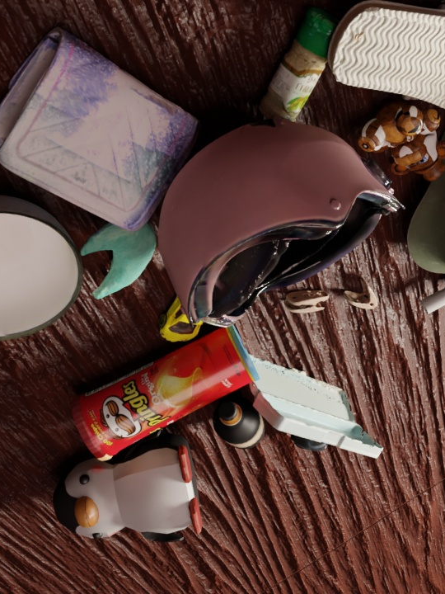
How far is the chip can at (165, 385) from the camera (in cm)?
92.3
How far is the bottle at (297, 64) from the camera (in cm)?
72.9
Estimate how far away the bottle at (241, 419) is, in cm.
97.0
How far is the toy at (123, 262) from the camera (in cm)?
78.5
